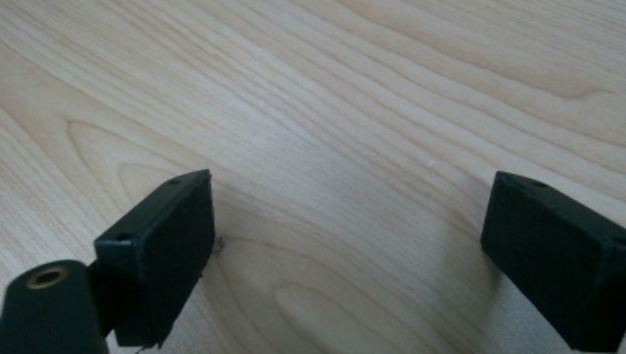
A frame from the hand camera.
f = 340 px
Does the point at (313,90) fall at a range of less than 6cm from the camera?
no

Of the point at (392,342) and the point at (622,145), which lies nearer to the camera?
the point at (392,342)

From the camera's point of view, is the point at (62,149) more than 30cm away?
no

